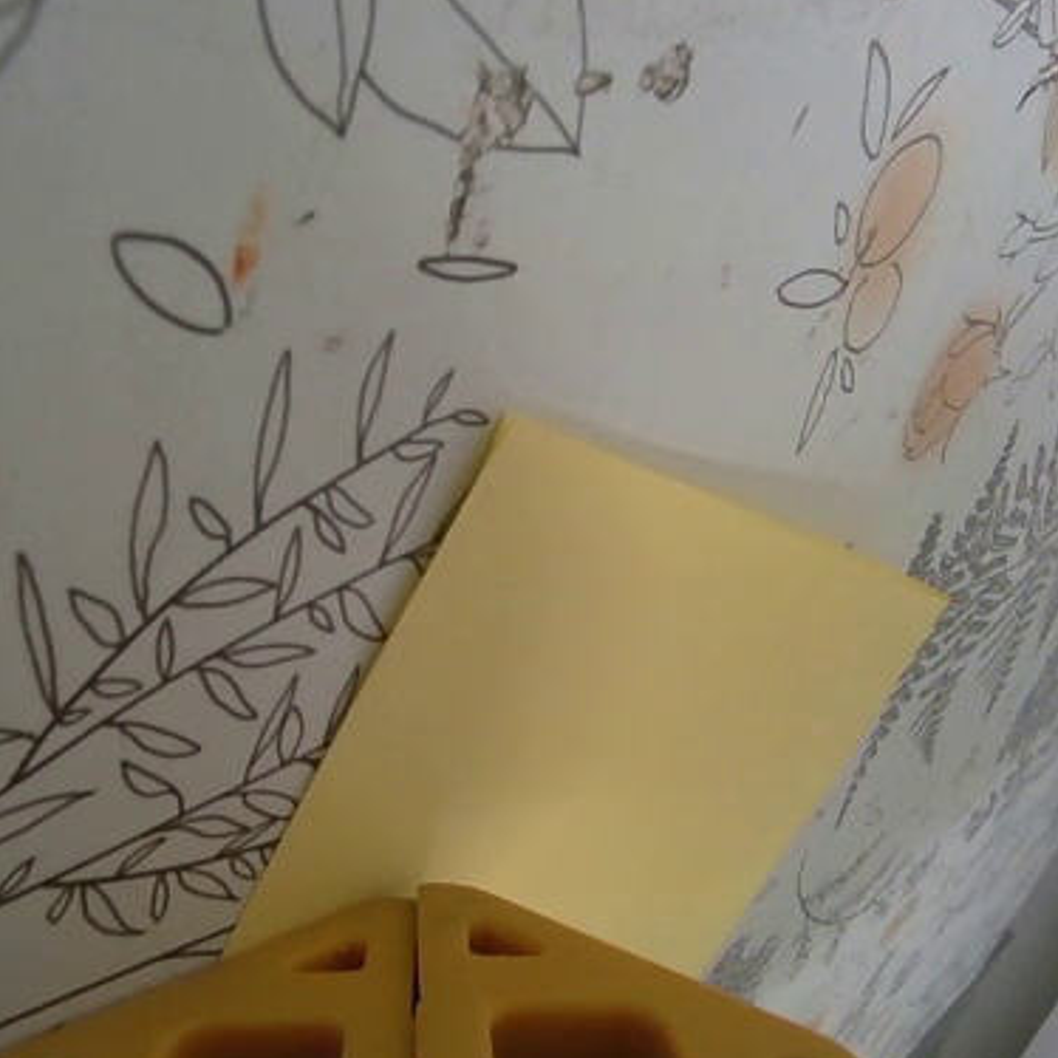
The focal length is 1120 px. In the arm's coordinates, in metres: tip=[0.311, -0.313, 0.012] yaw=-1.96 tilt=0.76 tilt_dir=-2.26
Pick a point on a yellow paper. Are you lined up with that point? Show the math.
Yellow paper: at (626, 680)
Going straight down, the gripper lands at: (397, 930)
Error right in the image ≈ 0.022 m
Error up in the image ≈ 0.017 m
Image right, in the arm's axes = (cos(yaw), sin(yaw)) = (cos(-1.96), sin(-1.96)) = (-0.379, -0.925)
Image up, in the arm's axes = (-sin(yaw), cos(yaw)) = (0.925, -0.379)
Move = error right × image right + error up × image up = 0.022 × (-0.379, -0.925) + 0.017 × (0.925, -0.379) = (0.007, -0.027) m
Goal = tip + move = (0.311, -0.313) + (0.007, -0.027) = (0.318, -0.340) m
Length of the move = √(0.007² + (-0.027)²) = 0.028 m
Lined up (within 0.02 m)? 0.028 ≥ 0.02, so no
